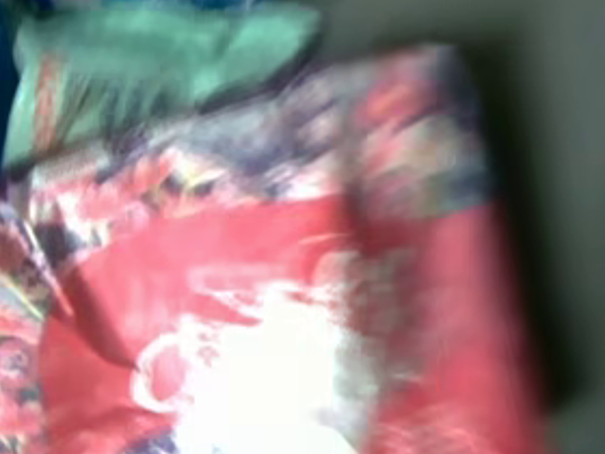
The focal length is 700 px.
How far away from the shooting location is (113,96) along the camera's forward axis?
20.2cm

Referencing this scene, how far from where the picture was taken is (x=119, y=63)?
0.20 metres

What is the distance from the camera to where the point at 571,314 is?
0.21 m

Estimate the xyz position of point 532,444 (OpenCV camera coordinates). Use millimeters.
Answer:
(58, 55, 168)

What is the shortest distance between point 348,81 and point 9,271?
8.0 cm

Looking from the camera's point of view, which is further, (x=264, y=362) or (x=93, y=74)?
(x=93, y=74)

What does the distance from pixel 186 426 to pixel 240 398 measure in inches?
0.54

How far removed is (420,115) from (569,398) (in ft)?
0.38

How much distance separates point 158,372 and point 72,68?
0.289 ft

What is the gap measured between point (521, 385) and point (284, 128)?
0.09 metres

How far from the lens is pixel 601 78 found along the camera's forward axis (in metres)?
0.20

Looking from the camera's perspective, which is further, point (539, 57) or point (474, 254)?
point (539, 57)

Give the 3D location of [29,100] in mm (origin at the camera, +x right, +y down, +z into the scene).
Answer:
(-69, -33, 202)

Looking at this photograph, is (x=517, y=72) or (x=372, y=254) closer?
(x=372, y=254)

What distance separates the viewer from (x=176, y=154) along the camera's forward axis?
15.5 cm

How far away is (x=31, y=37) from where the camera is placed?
200mm

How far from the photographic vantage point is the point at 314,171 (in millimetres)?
152

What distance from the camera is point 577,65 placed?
8.09 inches

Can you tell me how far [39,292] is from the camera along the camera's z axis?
157 mm

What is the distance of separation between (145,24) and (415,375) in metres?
0.12

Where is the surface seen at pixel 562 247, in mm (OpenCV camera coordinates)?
(82, 6, 211)
